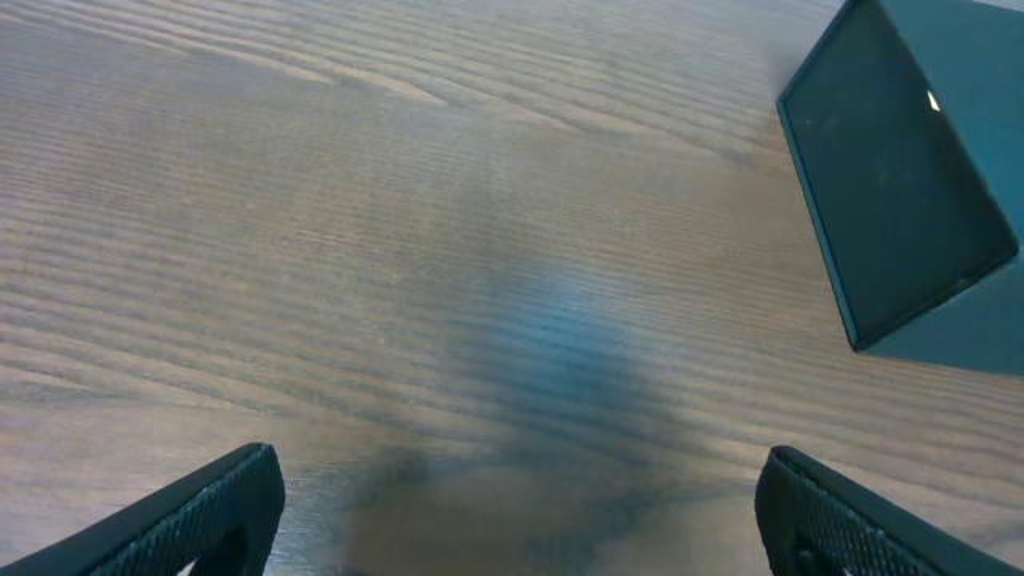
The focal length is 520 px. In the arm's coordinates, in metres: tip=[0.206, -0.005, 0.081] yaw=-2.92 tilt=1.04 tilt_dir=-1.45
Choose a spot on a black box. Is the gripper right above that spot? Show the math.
Black box: at (901, 101)
Going straight down, the gripper lands at: (463, 541)
Gap right in the image: about 0.181 m
Gap up in the image: about 0.175 m
Image right, in the arm's axes = (cos(yaw), sin(yaw)) = (cos(-2.92), sin(-2.92)) = (-0.976, -0.220)
Image up, in the arm's axes = (-sin(yaw), cos(yaw)) = (0.220, -0.976)
Move = gap right * image right + gap up * image up = 0.181 * (-0.976, -0.220) + 0.175 * (0.220, -0.976) = (-0.138, -0.211) m
New position = tip + move = (0.206, -0.005) + (-0.138, -0.211) = (0.068, -0.216) m
Distance to move = sqrt((-0.138)^2 + (-0.211)^2) = 0.252 m
Lined up (within 0.02 m)? 0.252 >= 0.02, so no
